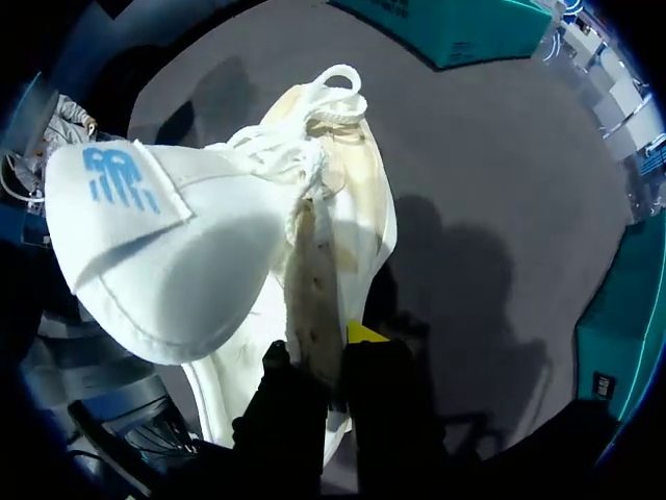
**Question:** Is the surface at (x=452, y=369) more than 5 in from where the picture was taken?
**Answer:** Yep.

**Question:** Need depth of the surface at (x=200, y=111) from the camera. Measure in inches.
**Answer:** About 11.0 in.

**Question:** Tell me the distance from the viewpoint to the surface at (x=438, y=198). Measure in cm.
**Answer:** About 20.1 cm.

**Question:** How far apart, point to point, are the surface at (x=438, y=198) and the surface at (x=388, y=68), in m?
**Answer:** About 0.199 m.

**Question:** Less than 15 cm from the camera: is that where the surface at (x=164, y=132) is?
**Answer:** Nope.

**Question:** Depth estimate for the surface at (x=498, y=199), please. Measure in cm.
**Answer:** About 18.9 cm.

